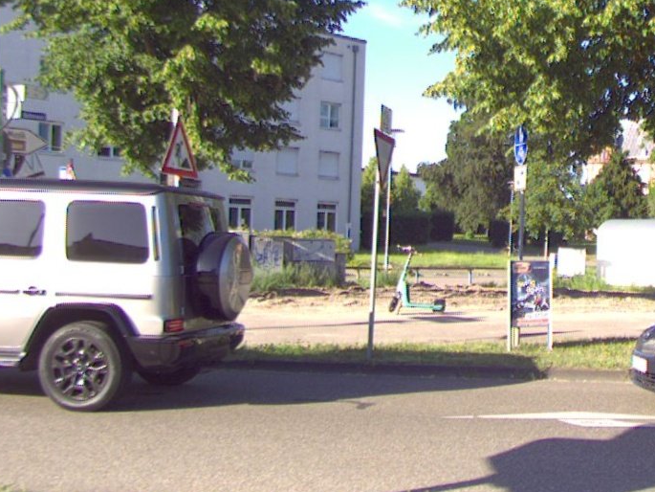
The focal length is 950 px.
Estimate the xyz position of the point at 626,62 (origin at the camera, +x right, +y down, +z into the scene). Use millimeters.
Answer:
(4999, -2961, 15319)

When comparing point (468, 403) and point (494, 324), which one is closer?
point (468, 403)

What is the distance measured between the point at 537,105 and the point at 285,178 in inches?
1604

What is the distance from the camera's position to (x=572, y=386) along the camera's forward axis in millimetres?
9903

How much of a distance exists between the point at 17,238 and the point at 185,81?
10.1 metres

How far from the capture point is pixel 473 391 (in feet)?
31.1

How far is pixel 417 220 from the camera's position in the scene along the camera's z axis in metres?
59.1

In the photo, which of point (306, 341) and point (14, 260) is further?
point (306, 341)

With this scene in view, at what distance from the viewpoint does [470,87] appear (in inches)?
502

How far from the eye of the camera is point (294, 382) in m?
10.1

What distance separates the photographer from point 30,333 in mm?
8660

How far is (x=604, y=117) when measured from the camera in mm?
14880

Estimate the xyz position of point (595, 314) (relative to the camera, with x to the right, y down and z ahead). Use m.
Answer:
(5.19, 1.27, 17.83)

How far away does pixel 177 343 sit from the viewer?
8.35 metres

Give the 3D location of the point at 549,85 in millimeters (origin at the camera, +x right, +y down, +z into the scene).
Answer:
(2998, -2087, 12549)

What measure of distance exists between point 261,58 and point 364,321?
213 inches

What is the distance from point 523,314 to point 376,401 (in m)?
4.56

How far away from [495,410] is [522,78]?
21.1 feet

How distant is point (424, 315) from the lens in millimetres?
16952

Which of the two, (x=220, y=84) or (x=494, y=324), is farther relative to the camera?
(x=220, y=84)

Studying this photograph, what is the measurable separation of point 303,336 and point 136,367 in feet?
18.9

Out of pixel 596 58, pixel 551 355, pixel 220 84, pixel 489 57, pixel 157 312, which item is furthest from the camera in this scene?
pixel 220 84

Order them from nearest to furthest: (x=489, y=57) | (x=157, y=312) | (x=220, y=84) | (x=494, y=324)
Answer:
(x=157, y=312) → (x=489, y=57) → (x=494, y=324) → (x=220, y=84)
